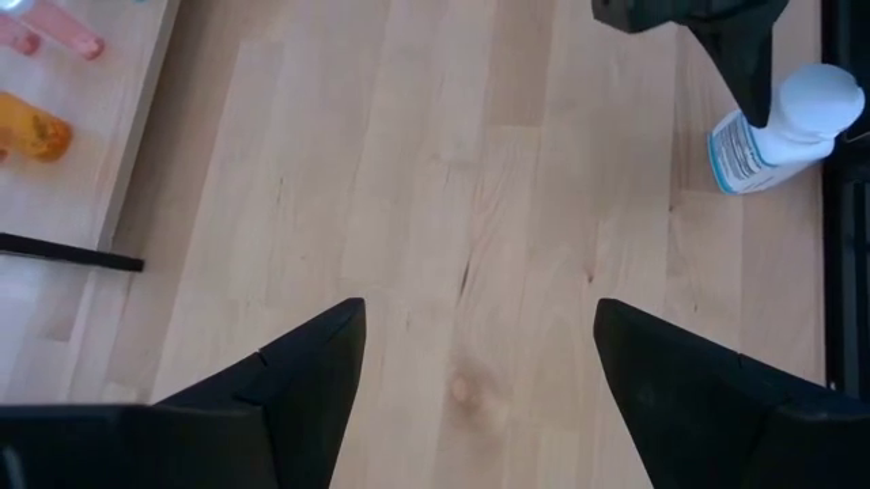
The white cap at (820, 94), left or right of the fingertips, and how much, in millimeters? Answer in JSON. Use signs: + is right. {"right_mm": 186}
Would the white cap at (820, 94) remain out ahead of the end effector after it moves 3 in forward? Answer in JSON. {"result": true}
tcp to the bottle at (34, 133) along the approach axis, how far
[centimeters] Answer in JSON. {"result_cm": 25.5}
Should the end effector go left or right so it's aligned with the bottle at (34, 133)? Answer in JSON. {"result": "left"}
